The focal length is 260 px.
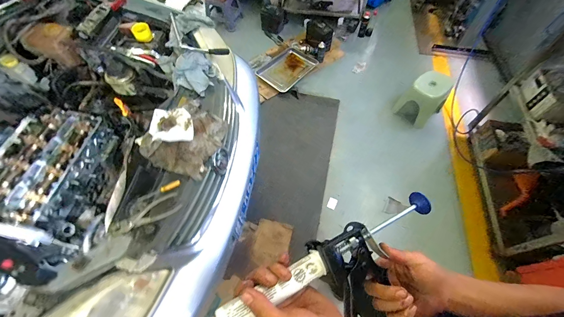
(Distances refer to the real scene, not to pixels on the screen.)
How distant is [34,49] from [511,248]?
2400mm

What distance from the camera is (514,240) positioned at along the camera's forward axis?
1345 mm

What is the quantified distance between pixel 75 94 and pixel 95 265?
902 millimetres

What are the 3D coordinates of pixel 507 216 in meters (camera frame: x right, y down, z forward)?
(1.165, 0.298, 1.351)

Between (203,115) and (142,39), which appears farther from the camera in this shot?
(142,39)

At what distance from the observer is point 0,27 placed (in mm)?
1048

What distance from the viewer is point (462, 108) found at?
1.887m

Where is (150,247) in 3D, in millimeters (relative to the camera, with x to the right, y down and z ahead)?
(-384, 260, 768)

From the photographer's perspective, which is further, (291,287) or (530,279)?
(530,279)

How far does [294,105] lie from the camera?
6.922 feet

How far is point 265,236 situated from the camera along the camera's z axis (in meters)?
1.548

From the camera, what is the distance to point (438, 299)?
0.403 metres

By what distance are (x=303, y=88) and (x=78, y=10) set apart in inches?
57.66

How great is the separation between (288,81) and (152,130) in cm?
152.5

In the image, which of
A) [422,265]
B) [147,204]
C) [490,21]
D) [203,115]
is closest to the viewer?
[422,265]

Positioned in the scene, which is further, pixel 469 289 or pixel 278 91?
pixel 278 91

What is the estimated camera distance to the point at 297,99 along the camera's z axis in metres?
2.099

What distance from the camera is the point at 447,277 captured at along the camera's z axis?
0.404 m

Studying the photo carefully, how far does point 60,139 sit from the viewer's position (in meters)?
0.965

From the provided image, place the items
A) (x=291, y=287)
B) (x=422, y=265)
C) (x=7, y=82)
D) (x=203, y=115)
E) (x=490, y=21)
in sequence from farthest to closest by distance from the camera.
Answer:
(x=490, y=21) → (x=7, y=82) → (x=203, y=115) → (x=422, y=265) → (x=291, y=287)

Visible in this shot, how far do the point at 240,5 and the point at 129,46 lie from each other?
1733mm

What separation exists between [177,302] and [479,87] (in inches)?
92.98

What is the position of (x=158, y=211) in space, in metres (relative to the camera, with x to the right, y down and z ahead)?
(-0.370, 0.159, 0.783)
